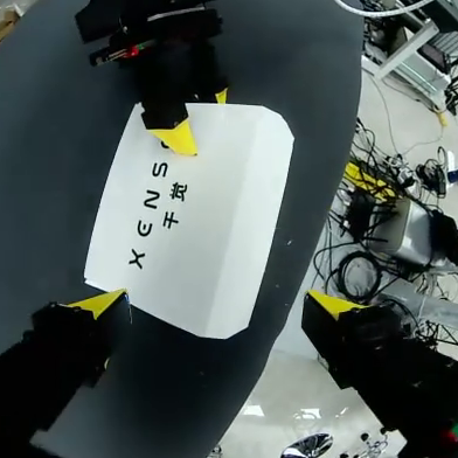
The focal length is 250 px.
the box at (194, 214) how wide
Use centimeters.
roughly 17.2 cm
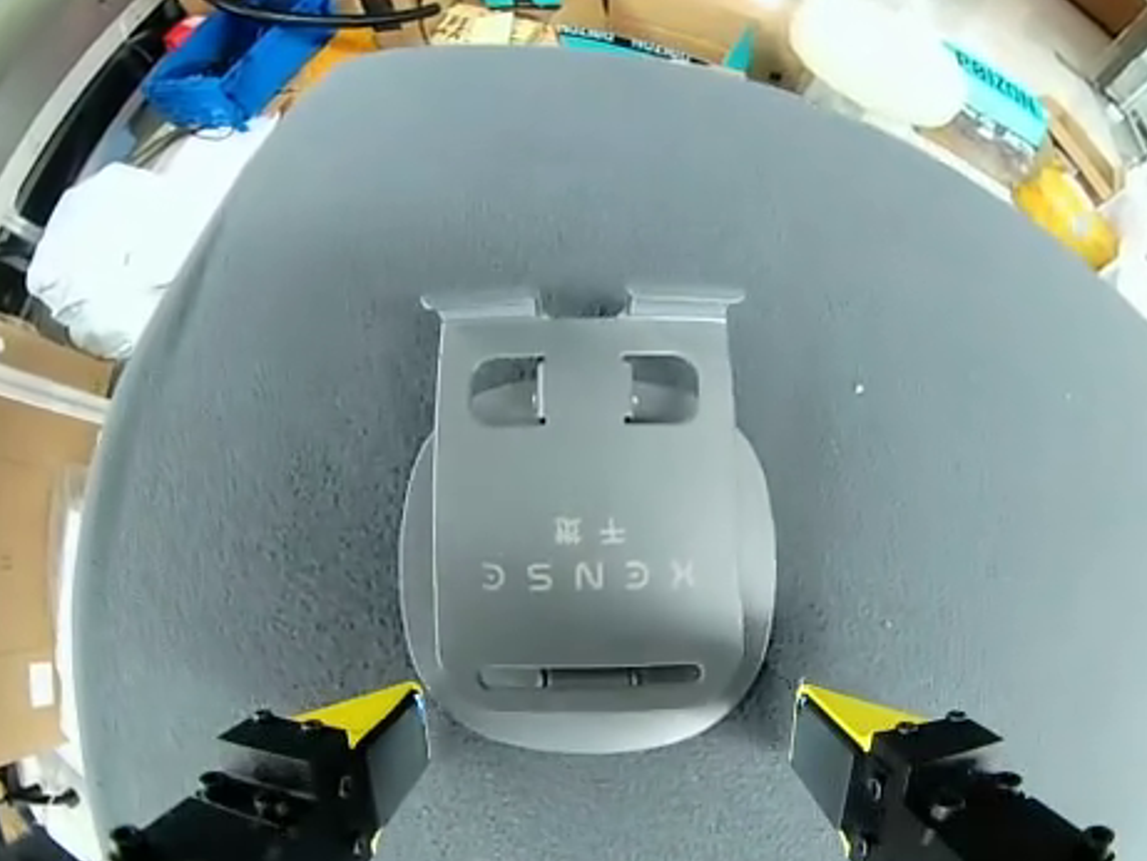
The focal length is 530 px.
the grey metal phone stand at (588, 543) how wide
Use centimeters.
roughly 8.3 cm
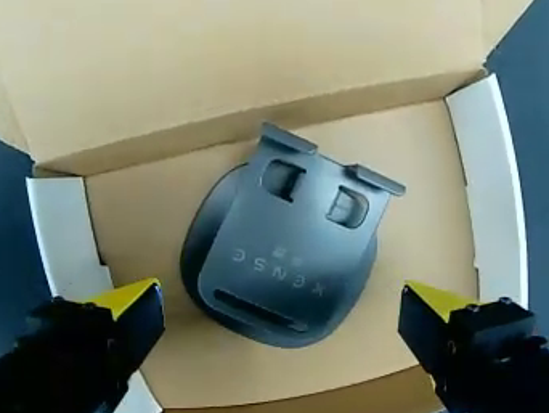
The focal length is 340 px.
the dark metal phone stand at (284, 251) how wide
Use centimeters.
roughly 8.0 cm
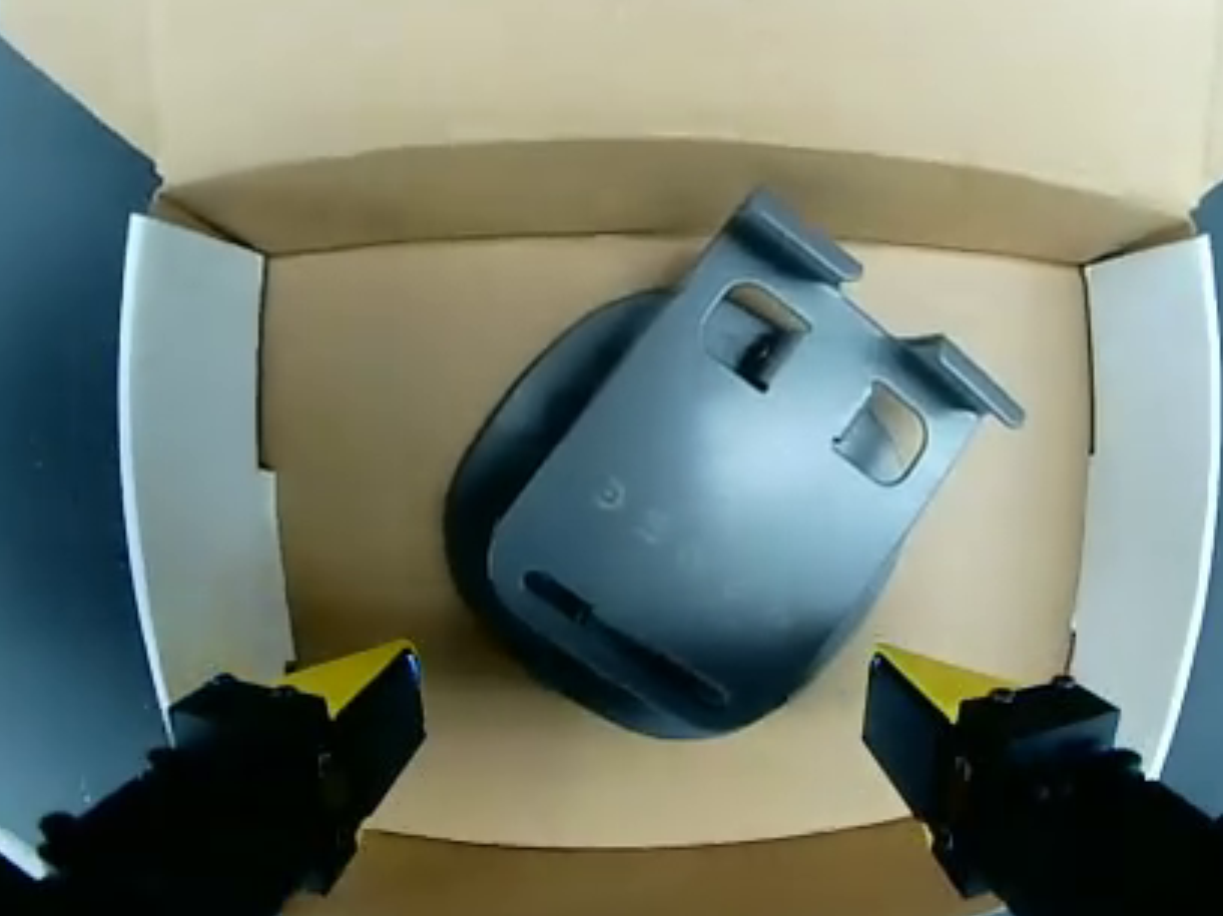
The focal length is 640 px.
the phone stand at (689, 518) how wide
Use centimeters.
roughly 7.1 cm
